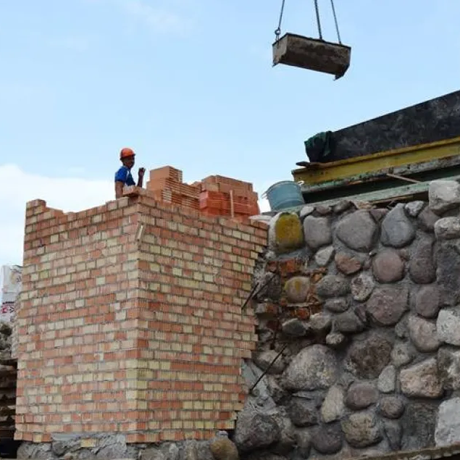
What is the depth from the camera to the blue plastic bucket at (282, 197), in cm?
780.1
